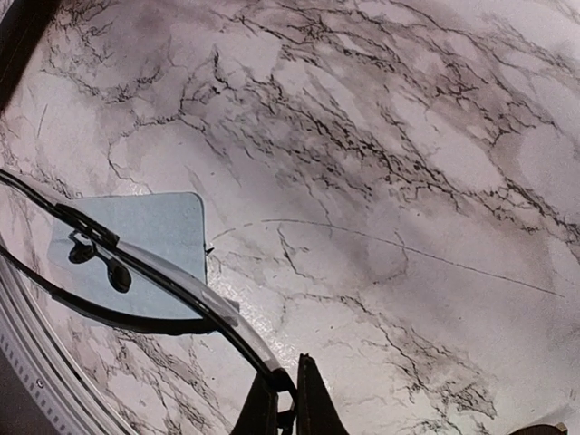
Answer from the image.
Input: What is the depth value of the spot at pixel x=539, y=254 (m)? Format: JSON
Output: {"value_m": 0.134}
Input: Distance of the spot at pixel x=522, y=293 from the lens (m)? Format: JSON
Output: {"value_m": 0.136}
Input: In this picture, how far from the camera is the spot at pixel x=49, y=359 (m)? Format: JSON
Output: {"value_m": 0.211}
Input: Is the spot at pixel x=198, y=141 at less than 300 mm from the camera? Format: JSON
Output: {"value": true}
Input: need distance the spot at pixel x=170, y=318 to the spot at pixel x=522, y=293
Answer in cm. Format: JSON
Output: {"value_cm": 20.9}
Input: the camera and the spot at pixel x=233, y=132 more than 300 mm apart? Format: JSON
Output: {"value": false}
